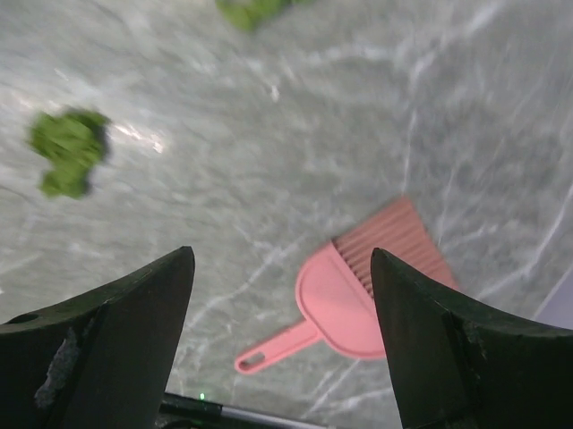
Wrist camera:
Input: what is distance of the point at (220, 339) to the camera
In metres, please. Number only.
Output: 0.297
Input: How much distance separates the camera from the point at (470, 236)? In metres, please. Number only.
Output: 0.263
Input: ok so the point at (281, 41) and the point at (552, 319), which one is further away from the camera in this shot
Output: point at (552, 319)
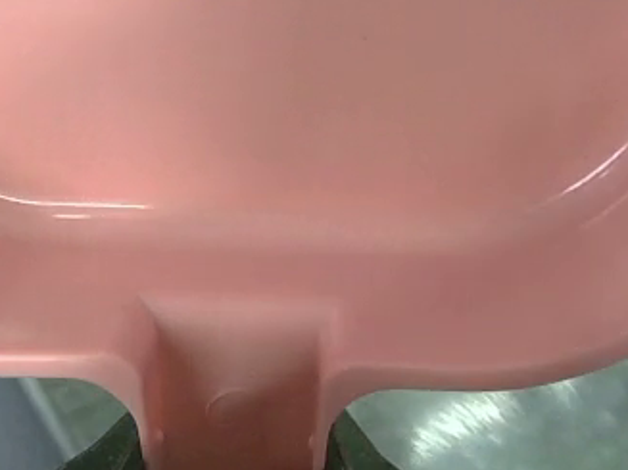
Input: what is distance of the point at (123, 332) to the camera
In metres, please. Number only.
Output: 0.102
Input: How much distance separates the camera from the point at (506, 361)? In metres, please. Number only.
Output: 0.095
